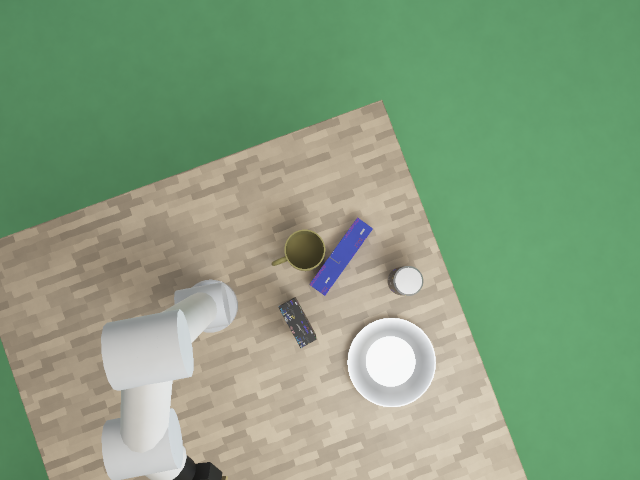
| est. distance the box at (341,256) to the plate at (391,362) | 0.3 meters. |
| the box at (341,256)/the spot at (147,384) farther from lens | The box at (341,256). |
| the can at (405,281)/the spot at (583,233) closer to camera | The can at (405,281). |
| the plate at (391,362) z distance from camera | 1.6 meters. |
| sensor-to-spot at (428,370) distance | 1.6 meters. |
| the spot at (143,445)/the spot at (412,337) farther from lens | The spot at (412,337). |
